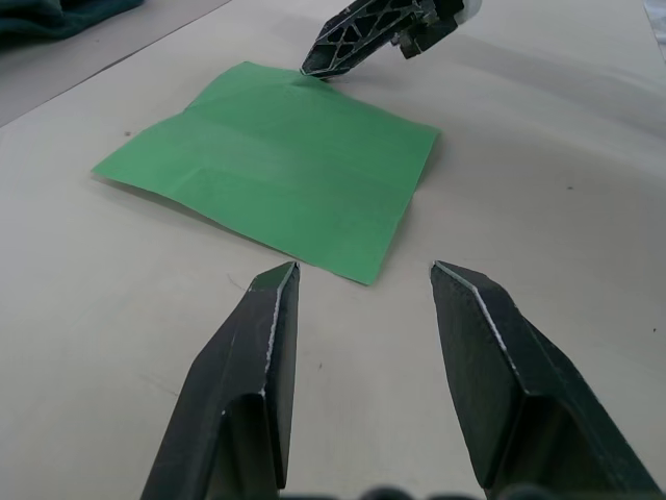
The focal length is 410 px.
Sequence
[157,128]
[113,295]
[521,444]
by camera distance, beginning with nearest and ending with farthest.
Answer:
[521,444] → [113,295] → [157,128]

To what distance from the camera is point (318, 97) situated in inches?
10.29

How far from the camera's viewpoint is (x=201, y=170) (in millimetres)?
206

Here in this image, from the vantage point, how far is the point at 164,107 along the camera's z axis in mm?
245

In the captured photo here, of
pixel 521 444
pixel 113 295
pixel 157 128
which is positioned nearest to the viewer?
pixel 521 444

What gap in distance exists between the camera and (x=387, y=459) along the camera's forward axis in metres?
0.13

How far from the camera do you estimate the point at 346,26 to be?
252 millimetres

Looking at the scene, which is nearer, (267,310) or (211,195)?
(267,310)

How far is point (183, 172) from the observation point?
7.98 inches

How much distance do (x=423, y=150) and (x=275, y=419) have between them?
21.3 centimetres

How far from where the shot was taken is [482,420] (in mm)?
70

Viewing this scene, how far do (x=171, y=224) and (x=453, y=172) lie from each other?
0.517 feet

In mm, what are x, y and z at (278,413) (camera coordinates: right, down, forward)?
(-8, 25, 61)

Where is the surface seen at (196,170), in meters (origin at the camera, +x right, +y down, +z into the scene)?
(-0.069, -0.039, 0.205)

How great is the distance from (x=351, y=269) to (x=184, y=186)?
89mm

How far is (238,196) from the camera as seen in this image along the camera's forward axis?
0.650 feet

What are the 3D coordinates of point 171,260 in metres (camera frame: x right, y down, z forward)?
(-0.070, 0.005, 0.175)

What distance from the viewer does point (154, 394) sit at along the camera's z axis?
137mm

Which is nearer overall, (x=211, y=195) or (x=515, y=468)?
(x=515, y=468)

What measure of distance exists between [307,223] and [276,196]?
0.02 m

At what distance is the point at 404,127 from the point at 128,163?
159 mm

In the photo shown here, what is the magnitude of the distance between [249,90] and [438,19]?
124 millimetres

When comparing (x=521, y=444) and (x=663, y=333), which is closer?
(x=521, y=444)
